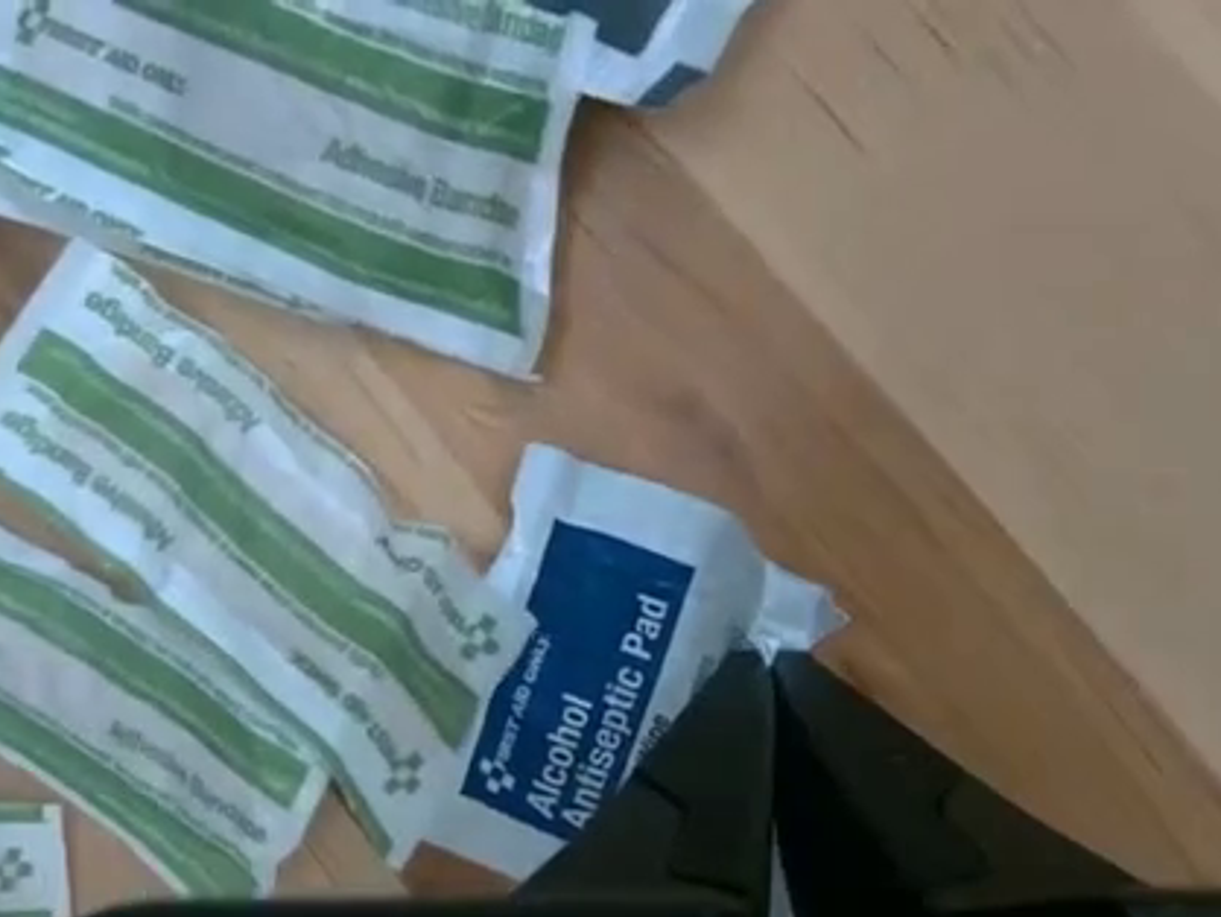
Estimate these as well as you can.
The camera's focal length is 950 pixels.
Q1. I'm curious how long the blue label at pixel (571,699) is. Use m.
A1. ~0.038 meters

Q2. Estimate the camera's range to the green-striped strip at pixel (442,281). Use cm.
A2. ~11.3 centimeters

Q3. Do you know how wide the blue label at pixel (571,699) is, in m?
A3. ~0.017 meters

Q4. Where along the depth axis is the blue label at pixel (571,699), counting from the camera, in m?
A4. ~0.117 meters

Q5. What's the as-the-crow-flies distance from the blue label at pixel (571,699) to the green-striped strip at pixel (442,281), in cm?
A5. ~5.3 centimeters

